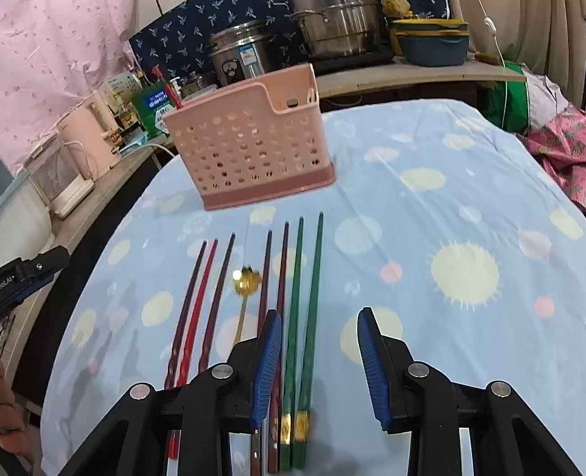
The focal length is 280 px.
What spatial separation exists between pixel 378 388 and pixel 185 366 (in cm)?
19.3

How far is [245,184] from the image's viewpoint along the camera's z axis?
34.5 centimetres

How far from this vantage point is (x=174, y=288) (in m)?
0.287

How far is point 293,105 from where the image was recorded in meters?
0.328

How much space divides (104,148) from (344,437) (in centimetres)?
90.7

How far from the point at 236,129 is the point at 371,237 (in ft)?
0.612

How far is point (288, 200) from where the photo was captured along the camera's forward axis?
1.100 ft

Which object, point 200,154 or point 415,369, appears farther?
point 200,154

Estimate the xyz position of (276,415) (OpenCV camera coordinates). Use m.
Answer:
(-0.014, 0.119, 0.162)

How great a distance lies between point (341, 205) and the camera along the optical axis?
300 millimetres

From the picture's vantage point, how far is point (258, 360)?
0.279ft

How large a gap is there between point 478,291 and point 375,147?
261 millimetres

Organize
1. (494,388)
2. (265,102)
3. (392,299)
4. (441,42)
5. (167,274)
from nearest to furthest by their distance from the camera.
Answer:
(494,388), (392,299), (265,102), (167,274), (441,42)

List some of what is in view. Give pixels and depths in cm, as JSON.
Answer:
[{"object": "small gold spoon", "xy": [245, 282], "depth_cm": 25.3}, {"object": "pink perforated plastic utensil holder", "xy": [250, 148], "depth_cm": 31.0}, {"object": "slim lacquered chopsticks", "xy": [263, 294], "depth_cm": 24.2}, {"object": "pale blue dotted tablecloth", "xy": [475, 197], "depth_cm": 24.8}]

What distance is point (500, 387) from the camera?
5.6 cm

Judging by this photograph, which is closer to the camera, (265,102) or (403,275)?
(403,275)

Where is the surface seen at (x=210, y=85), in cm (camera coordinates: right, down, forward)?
(-32.9, -58.8, 94.1)

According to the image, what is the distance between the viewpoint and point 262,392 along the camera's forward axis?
0.076 meters
